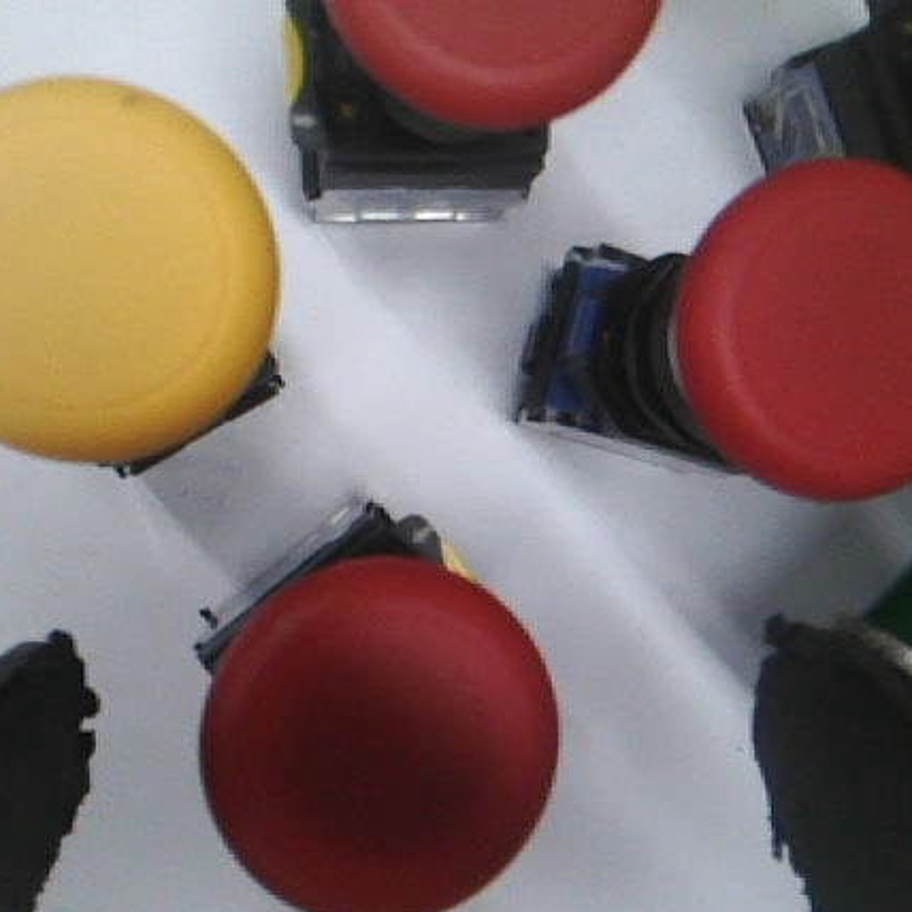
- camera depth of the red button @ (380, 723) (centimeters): 10.8
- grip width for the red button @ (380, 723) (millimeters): 37
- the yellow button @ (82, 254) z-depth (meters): 0.103
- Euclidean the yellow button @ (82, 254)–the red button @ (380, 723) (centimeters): 5.6
